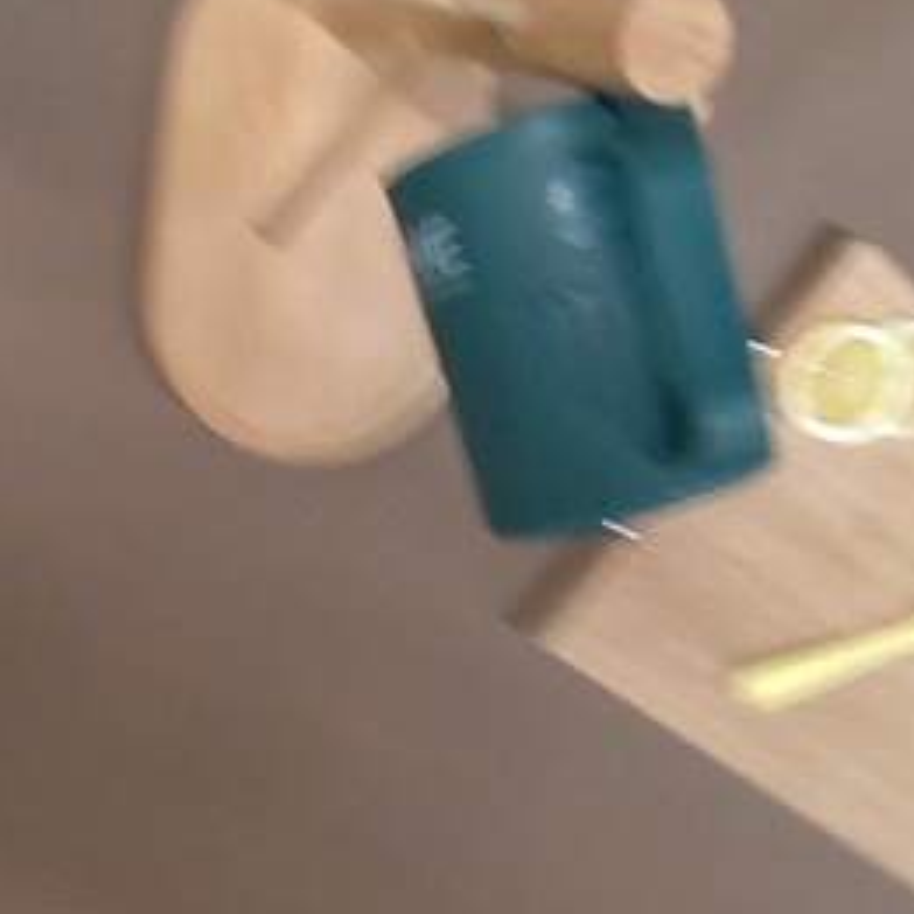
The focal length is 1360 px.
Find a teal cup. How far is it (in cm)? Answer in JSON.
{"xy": [569, 250], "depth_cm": 30.9}
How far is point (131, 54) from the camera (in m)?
0.523
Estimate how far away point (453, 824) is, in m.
0.687
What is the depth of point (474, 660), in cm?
65.7
